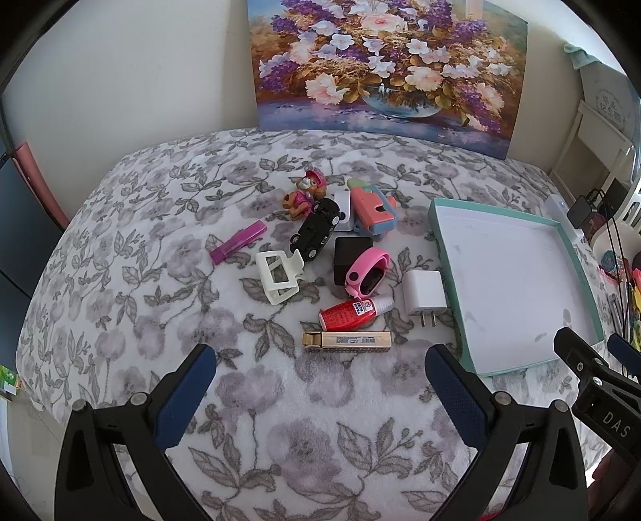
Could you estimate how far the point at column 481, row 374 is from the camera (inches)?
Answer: about 7.3 inches
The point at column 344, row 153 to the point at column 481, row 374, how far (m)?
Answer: about 0.401 metres
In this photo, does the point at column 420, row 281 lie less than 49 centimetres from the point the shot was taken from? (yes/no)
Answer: yes
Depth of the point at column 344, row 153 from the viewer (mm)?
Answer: about 405 millimetres
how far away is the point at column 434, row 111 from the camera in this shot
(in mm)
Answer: about 393 millimetres
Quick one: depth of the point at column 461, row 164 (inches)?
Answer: about 15.7 inches
